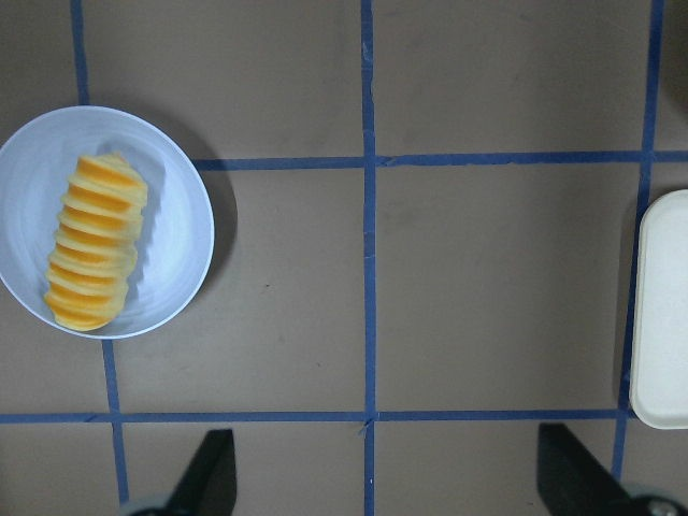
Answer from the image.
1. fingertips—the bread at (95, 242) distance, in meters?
The bread at (95, 242) is 0.334m away.
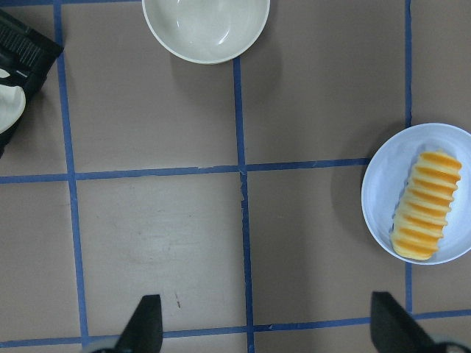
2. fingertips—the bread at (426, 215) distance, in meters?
The bread at (426, 215) is 0.394m away.
